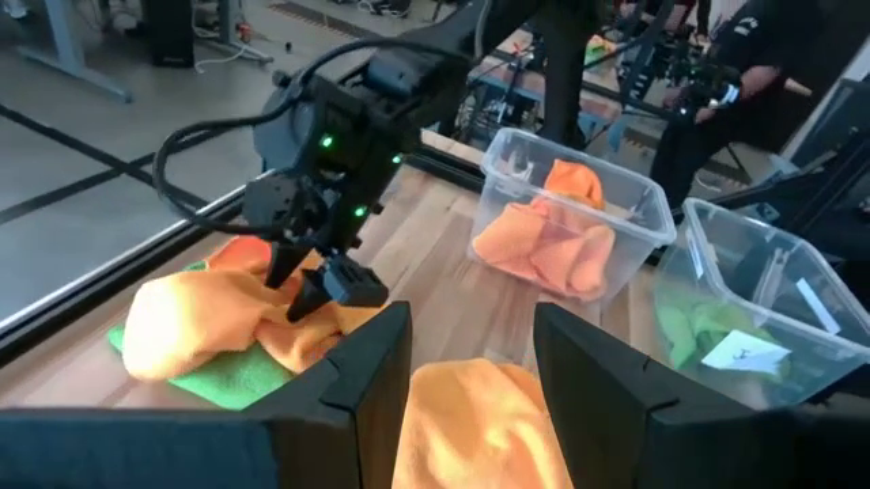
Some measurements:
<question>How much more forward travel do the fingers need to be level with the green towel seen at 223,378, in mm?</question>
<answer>213 mm</answer>
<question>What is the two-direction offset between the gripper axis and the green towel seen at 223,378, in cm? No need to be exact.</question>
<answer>19 cm left, then 17 cm down</answer>
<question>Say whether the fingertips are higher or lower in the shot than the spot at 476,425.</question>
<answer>higher</answer>
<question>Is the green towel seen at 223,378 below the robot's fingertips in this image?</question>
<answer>yes</answer>
